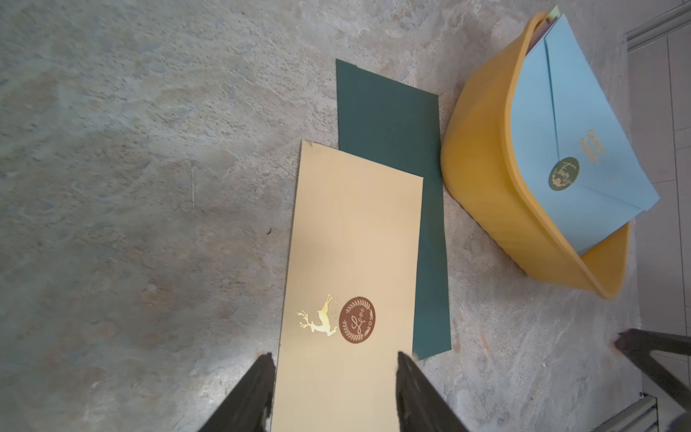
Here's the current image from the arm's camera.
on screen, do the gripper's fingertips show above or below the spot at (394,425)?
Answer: above
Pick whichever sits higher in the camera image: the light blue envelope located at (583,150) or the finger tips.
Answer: the light blue envelope located at (583,150)
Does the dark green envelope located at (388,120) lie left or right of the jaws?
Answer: right
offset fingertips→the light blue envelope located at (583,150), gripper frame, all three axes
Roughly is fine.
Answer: right by 229 mm / up by 44 mm / forward by 167 mm
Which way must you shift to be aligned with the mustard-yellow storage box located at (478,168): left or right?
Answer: right
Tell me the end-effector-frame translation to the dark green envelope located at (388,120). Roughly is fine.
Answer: right by 41 mm / up by 70 mm / forward by 148 mm
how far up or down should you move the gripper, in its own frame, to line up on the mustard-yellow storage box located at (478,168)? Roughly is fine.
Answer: up by 40 mm
